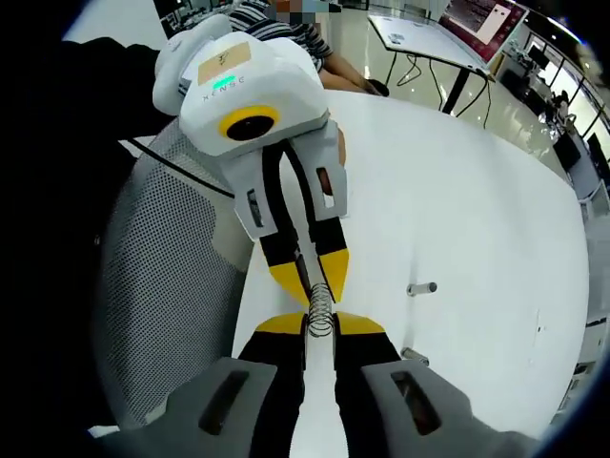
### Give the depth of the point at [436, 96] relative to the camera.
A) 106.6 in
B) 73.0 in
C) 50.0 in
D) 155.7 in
C) 50.0 in

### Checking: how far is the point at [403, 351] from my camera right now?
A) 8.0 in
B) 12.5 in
A) 8.0 in

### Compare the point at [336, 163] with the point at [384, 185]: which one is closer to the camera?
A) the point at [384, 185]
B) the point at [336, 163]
B) the point at [336, 163]

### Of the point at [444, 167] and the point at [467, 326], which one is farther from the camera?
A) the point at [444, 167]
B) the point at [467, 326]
A) the point at [444, 167]

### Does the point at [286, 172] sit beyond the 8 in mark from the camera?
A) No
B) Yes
B) Yes

